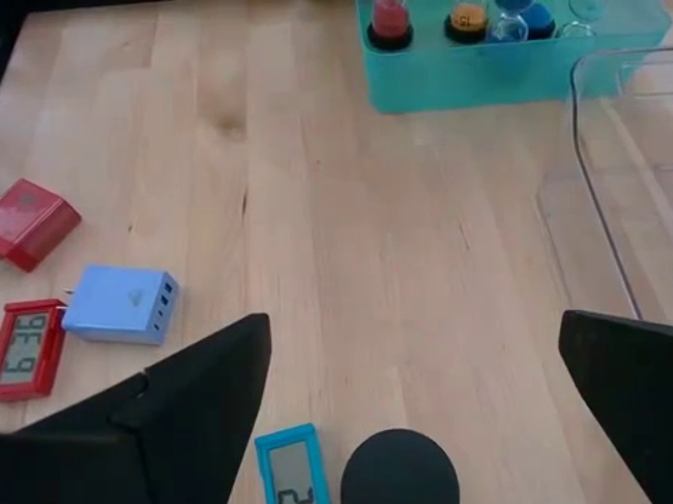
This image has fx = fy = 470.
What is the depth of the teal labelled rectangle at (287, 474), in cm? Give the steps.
True size: about 3.6 cm
Opposite edges: (262, 479), (325, 467)
Size in pixels = sqrt((325 - 262)^2 + (479 - 467)^2) = 64 px
Depth = focal length * true size / size in pixels = 470 * 3.6 / 64 = 26.4 cm
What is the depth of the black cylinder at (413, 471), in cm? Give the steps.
True size: about 4.4 cm
Opposite edges: (343, 471), (455, 471)
Size in pixels = 455 - 343 = 112 px
Depth = focal length * true size / size in pixels = 470 * 4.4 / 112 = 18.5 cm
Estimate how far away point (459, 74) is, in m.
0.389
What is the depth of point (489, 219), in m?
0.361
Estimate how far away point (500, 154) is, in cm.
39.3
